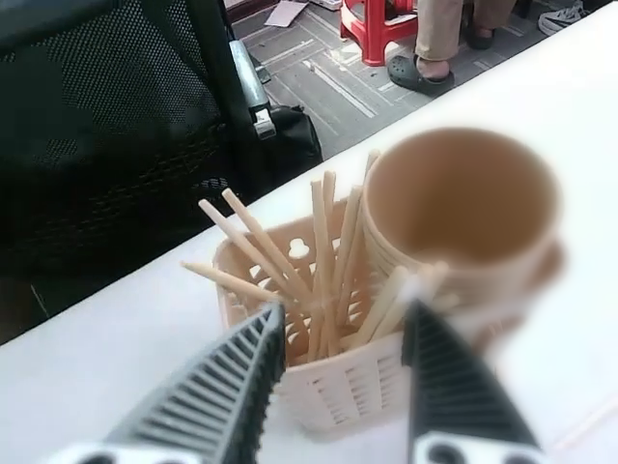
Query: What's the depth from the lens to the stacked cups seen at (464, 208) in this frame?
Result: 22.1 cm.
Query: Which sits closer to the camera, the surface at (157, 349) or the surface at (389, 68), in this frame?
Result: The surface at (157, 349).
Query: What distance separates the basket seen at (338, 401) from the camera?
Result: 23.8 cm.
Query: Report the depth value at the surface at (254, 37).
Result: 198.0 cm.
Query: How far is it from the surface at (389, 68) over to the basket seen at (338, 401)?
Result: 157.4 cm.
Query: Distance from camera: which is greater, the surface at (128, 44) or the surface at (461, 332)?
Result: The surface at (128, 44).
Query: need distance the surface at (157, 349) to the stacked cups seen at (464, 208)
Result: 27.3 cm.
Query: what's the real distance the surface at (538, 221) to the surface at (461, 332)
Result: 5.7 cm.
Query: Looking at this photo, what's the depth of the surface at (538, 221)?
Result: 18.0 cm.
